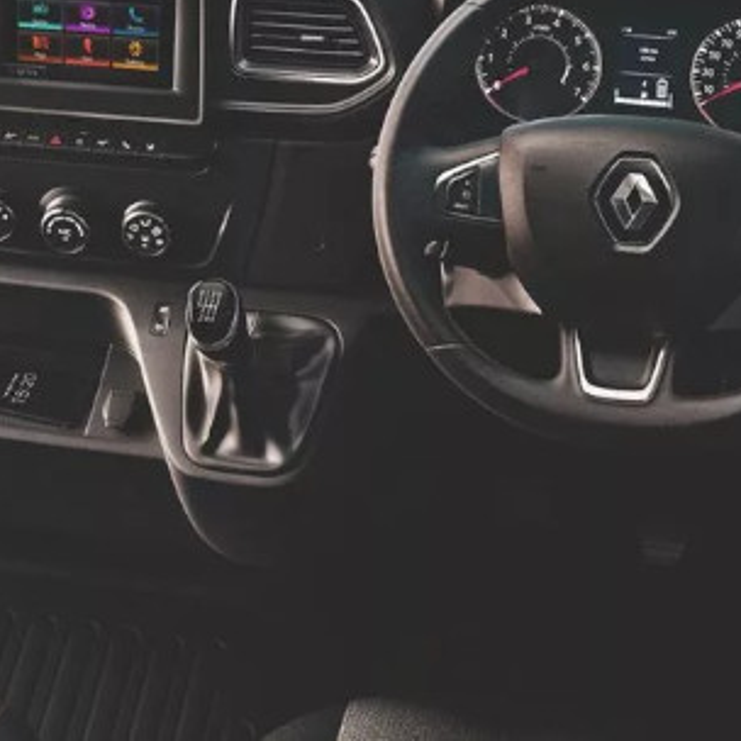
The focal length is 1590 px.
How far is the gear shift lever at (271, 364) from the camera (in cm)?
209.8
